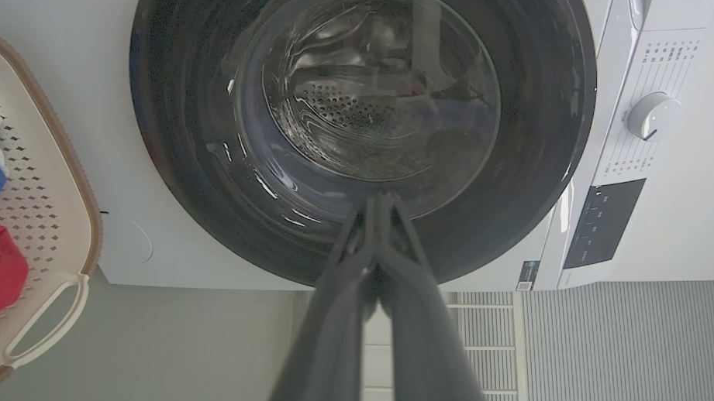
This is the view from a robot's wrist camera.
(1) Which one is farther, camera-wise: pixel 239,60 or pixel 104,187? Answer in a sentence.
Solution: Of pixel 239,60 and pixel 104,187, the more remote from the camera is pixel 104,187.
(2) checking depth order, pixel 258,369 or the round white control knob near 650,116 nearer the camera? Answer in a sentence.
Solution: Checking pixel 258,369 against the round white control knob near 650,116, the one with less depth is the round white control knob near 650,116.
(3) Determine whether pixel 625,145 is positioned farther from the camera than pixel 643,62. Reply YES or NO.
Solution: YES
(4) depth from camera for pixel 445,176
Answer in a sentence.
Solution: Seen from the camera, pixel 445,176 lies at a depth of 48.9 cm.
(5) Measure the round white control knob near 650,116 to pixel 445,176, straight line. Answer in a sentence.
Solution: The Euclidean distance from the round white control knob near 650,116 to pixel 445,176 measures 25.2 cm.
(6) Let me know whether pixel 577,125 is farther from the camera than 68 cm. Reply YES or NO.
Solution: NO
